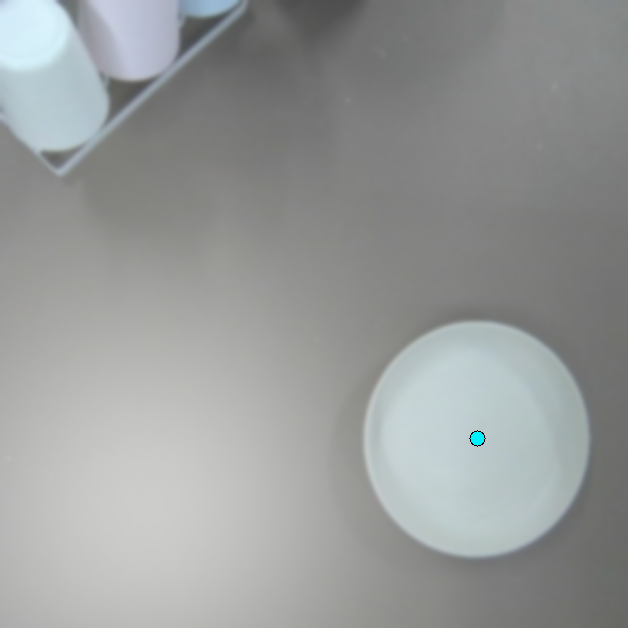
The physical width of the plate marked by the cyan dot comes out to 0.202 meters.
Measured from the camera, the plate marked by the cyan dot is 0.559 meters away.
